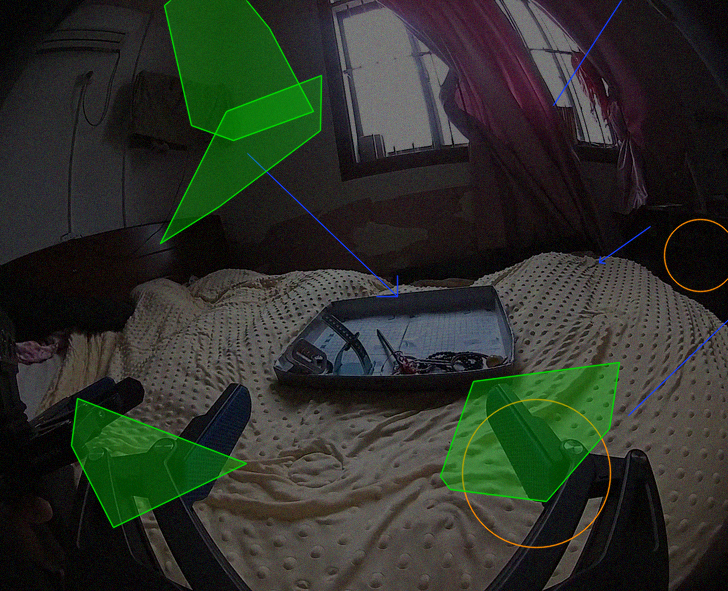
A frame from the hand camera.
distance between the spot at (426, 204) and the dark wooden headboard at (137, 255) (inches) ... 56.9
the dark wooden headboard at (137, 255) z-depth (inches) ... 40.1
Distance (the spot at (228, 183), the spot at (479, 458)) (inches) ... 75.5
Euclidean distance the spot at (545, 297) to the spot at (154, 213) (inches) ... 66.9
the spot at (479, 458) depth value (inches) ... 7.9
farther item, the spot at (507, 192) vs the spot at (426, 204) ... spot at (426, 204)
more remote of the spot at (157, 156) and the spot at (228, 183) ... spot at (228, 183)
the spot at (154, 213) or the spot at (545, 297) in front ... spot at (545, 297)
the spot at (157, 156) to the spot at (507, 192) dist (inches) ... 72.3
